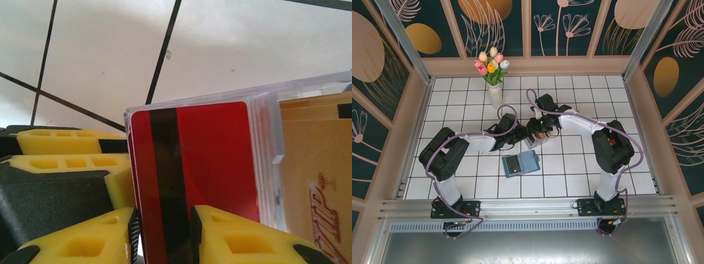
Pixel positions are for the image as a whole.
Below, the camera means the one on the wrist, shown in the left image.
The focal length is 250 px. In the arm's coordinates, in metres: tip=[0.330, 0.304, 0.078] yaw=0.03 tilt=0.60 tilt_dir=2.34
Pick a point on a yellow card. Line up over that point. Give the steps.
Yellow card: at (322, 181)
Going straight down, the gripper lands at: (168, 215)
Gap right in the picture ≈ 0.052 m
Gap up in the picture ≈ 0.016 m
Picture right, in the arm's axes = (cos(yaw), sin(yaw)) = (cos(0.03), sin(0.03)) = (1.000, 0.030)
Picture up, in the arm's axes = (-sin(yaw), cos(yaw)) = (-0.030, 1.000)
Move = gap right × picture right + gap up × picture up = 0.052 × (1.000, 0.030) + 0.016 × (-0.030, 1.000) = (0.052, 0.018) m
Goal = tip + move = (0.330, 0.304) + (0.052, 0.018) = (0.382, 0.322) m
Distance to move = √(0.052² + 0.018²) = 0.055 m
Already lined up (within 0.02 m)? 0.055 ≥ 0.02, so no
